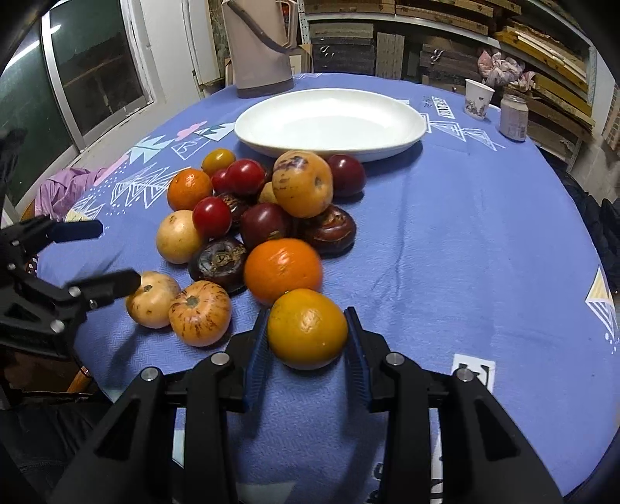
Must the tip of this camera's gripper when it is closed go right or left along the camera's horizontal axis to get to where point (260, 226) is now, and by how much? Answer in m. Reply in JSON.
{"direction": "left", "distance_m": 0.032}

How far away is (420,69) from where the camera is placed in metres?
0.954

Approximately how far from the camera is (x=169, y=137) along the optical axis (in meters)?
0.399

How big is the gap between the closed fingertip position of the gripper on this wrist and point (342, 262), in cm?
5.5

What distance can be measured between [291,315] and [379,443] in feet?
0.279

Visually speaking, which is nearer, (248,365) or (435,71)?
(248,365)

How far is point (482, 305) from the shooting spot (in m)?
0.132

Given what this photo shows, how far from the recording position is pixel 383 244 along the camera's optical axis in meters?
0.174

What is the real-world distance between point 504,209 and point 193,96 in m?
1.758

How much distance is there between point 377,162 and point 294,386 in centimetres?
23.6

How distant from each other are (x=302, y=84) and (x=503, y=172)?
0.545 m

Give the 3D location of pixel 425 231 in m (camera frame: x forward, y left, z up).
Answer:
(0.178, -0.098, 0.020)

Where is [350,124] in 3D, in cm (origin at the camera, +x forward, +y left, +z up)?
(30.7, -6.4, 19.1)

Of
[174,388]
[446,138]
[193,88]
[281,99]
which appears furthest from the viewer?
[193,88]

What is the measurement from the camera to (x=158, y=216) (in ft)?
0.744

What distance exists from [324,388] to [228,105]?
61.9 centimetres

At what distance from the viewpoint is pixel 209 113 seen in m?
0.464

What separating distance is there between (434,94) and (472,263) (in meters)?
0.580

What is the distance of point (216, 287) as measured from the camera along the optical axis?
13.6cm

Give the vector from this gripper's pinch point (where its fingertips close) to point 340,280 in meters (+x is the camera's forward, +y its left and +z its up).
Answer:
(0.030, -0.022, 0.019)

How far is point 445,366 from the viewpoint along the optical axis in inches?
4.43

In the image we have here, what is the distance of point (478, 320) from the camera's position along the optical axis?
0.126 m

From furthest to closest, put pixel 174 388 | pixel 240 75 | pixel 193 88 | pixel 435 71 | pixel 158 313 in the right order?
pixel 193 88 → pixel 435 71 → pixel 240 75 → pixel 158 313 → pixel 174 388

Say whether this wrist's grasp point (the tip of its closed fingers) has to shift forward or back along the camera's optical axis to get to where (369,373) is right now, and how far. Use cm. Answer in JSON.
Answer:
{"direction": "back", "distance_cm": 5.8}

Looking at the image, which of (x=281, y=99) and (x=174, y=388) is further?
(x=281, y=99)

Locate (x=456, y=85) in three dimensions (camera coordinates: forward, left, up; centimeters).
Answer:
(88.8, -85.4, 96.8)

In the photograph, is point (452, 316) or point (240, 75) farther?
point (240, 75)
